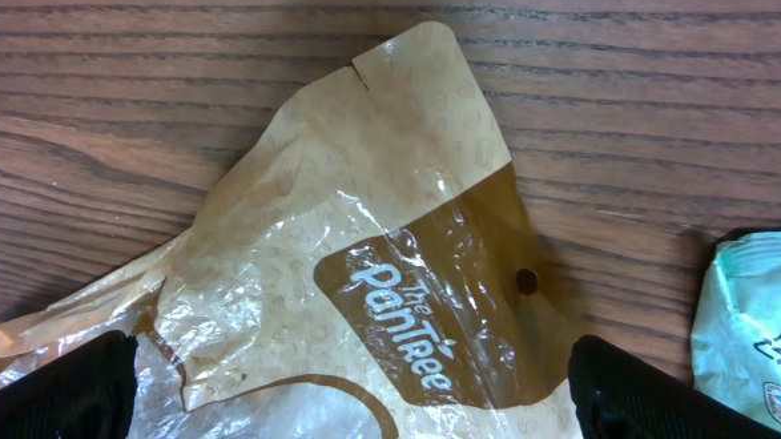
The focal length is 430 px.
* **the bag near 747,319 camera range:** 11 centimeters.
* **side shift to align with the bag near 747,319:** Right by 10 centimeters.
